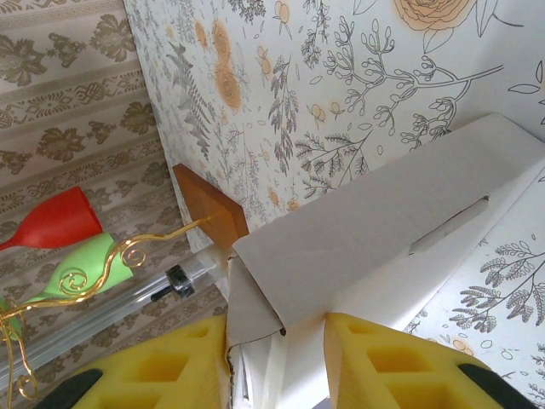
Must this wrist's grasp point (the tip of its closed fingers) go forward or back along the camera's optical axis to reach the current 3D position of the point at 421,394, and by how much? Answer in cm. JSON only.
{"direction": "back", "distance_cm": 3.4}

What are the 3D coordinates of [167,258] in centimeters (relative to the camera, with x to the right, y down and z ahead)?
(-29.5, 14.9, 90.8)

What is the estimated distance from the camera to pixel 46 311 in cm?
75.6

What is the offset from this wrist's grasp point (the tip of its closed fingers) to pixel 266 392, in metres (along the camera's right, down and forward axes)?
(-0.004, 0.025, 0.013)

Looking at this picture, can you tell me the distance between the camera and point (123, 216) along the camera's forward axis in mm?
726

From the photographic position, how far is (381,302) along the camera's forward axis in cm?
12.2

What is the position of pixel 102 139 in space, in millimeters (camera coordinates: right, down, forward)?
(-305, -115, 585)

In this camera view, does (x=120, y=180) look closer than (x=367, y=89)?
No

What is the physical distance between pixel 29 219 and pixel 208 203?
263 mm

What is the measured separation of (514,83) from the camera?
130 millimetres

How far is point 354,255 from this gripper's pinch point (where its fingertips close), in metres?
0.03

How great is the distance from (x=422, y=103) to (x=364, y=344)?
137mm

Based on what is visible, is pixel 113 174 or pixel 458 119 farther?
pixel 113 174

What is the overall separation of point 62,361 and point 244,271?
37.57 inches

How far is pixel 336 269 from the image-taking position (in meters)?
0.09

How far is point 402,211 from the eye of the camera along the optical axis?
105mm

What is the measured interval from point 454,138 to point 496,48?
0.04 m

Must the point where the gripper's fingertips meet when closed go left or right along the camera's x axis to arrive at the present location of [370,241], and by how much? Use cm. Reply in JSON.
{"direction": "right", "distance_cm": 2.7}

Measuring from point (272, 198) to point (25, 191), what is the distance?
1.527 feet

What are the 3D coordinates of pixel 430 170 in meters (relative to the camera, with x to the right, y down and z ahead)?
(0.055, -0.012, 0.116)

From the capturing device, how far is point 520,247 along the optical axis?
159 mm

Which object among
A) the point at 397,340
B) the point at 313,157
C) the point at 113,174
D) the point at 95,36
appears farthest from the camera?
the point at 113,174

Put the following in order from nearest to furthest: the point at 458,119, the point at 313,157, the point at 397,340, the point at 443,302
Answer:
the point at 397,340 < the point at 458,119 < the point at 443,302 < the point at 313,157

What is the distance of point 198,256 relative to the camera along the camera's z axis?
602 mm

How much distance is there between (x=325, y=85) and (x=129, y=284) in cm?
83.5

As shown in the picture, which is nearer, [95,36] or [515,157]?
[515,157]

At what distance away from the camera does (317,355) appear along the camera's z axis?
11.3 centimetres
